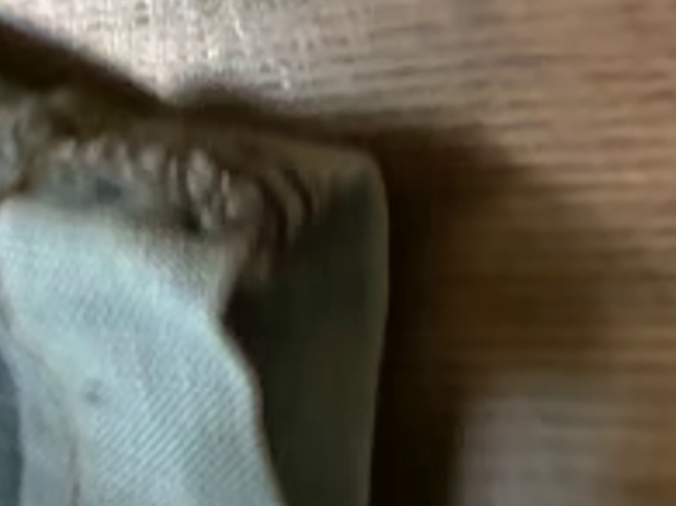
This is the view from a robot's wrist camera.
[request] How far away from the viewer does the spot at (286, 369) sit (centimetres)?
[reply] 10.1
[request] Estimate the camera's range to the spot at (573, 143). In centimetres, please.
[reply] 10.2
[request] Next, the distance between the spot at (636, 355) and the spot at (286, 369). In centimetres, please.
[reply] 3.2
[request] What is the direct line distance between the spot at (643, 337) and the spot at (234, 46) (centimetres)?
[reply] 4.9
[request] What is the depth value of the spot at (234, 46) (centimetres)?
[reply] 11.4
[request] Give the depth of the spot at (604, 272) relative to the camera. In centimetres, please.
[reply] 10.3
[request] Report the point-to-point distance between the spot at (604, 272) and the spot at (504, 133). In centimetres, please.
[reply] 1.6
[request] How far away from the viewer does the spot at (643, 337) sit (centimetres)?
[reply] 10.2
